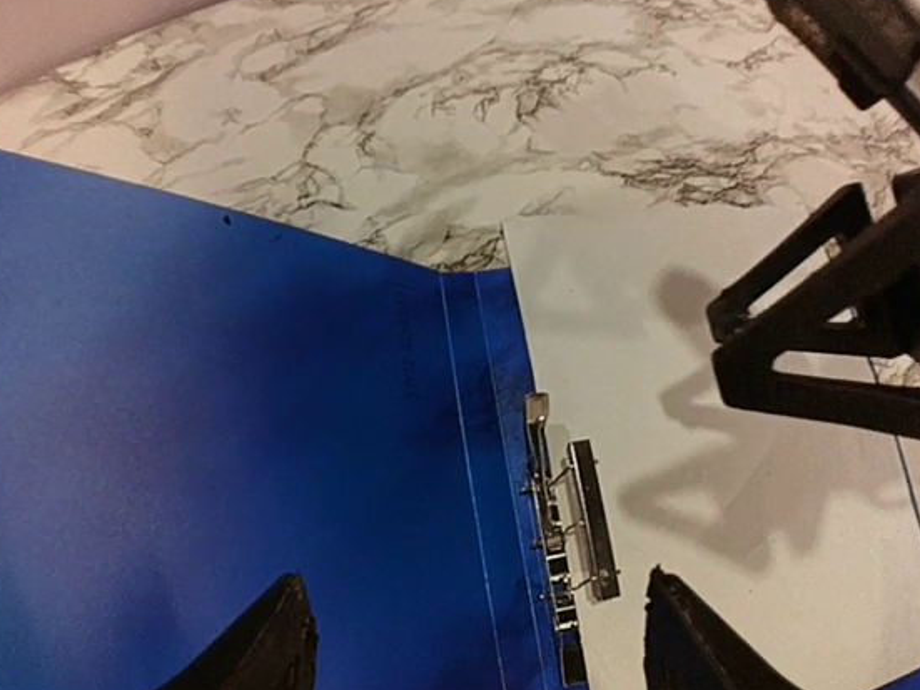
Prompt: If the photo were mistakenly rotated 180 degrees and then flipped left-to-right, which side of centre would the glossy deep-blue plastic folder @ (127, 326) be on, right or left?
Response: left

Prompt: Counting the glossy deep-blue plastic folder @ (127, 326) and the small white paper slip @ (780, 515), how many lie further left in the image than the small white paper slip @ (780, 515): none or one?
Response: one

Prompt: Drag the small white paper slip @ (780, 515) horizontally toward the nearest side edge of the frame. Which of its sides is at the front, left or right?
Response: right

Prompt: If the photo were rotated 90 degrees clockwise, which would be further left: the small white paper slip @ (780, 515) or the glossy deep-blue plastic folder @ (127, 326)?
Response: the small white paper slip

